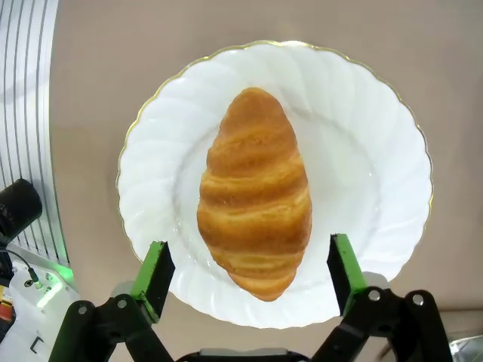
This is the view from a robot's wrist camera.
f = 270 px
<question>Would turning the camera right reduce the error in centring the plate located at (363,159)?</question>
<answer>yes</answer>
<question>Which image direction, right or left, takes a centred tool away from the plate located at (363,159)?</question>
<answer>left</answer>
